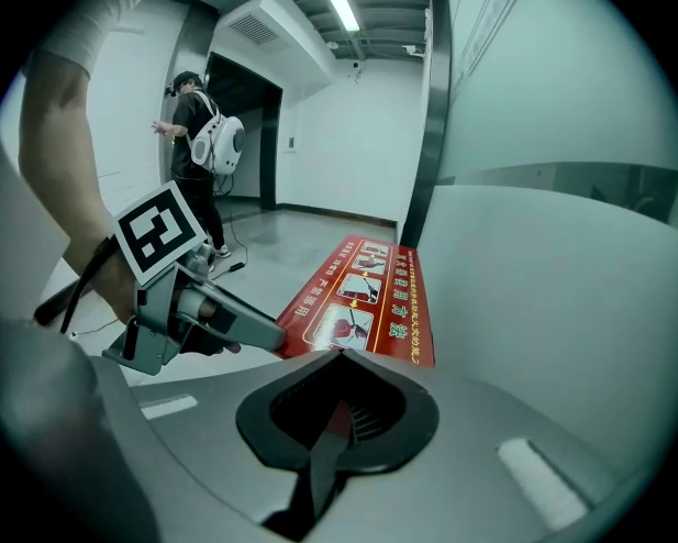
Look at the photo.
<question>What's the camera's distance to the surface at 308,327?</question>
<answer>Approximately 19.2 cm</answer>
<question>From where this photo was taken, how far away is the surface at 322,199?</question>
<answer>Approximately 318.4 cm</answer>
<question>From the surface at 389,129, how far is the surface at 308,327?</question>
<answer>Approximately 325.7 cm</answer>
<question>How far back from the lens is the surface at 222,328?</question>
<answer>Approximately 13.1 cm</answer>
